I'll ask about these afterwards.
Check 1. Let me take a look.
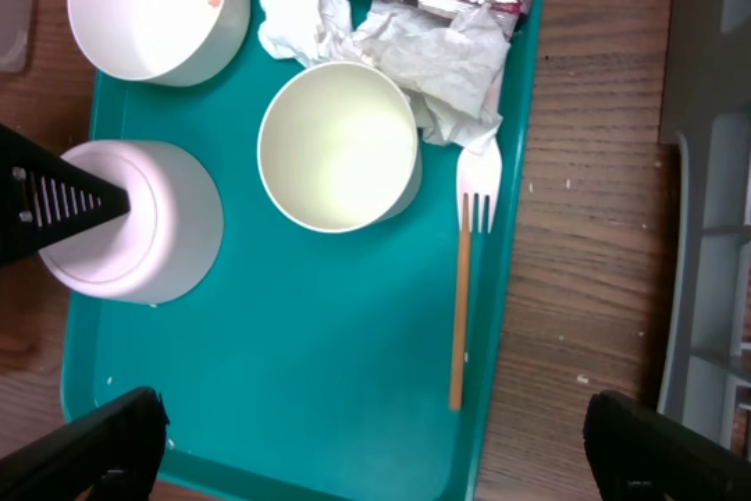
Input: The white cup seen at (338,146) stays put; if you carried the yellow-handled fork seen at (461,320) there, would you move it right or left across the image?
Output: left
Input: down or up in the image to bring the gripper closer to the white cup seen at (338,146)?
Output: up
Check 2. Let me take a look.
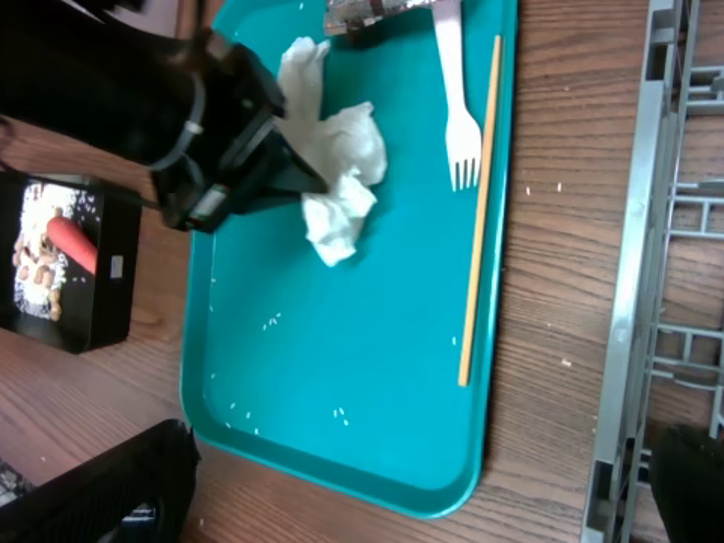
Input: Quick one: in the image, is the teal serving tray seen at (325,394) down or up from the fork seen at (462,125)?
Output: down
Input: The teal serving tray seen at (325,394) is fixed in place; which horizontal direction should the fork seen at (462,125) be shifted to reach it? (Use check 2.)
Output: left
